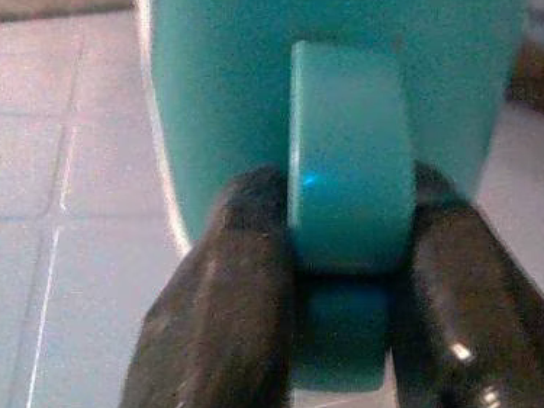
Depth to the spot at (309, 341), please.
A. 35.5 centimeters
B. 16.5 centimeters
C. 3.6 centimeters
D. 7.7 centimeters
D. 7.7 centimeters
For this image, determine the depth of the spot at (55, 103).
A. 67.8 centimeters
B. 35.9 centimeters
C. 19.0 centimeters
B. 35.9 centimeters
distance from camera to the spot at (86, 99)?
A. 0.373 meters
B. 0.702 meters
A. 0.373 meters
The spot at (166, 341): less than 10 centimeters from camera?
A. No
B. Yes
B. Yes
